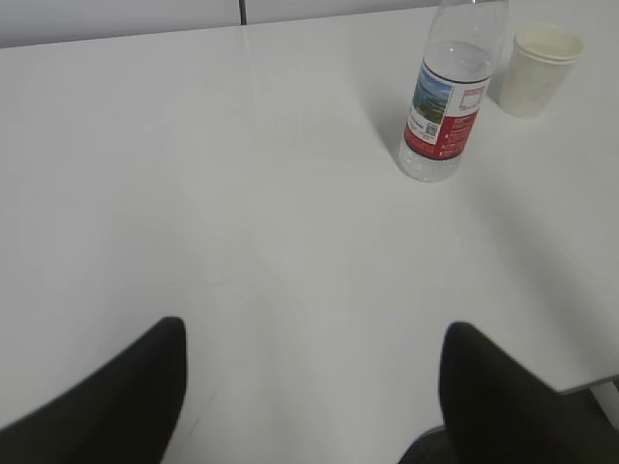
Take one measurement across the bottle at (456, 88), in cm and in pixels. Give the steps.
Physical size ≈ 5.7 cm
Endpoints: (418, 79), (484, 95)
Apparent size = √((484 − 418)² + (95 − 79)²) = 68 px
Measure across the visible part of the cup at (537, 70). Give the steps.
Physical size ≈ 5.9 cm
Endpoints: (513, 55), (559, 85)
Apparent size = √((559 − 513)² + (85 − 55)²) = 55 px
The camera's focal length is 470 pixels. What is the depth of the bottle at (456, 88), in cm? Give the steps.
Distance from the camera = focal length × physical size ÷ apparent size = 470 × 5.7 ÷ 68 = 39.4 cm
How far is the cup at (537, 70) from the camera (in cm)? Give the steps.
Distance from the camera = focal length × physical size ÷ apparent size = 470 × 5.9 ÷ 55 = 50.4 cm
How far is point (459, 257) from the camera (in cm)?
41.9
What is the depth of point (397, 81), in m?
0.602
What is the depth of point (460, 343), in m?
0.106
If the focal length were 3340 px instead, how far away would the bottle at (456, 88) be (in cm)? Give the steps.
Distance from the camera = focal length × physical size ÷ apparent size = 3340 × 5.7 ÷ 68 = 280.0 cm
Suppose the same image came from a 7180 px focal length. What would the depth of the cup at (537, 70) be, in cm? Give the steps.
Distance from the camera = focal length × physical size ÷ apparent size = 7180 × 5.9 ÷ 55 = 770.2 cm
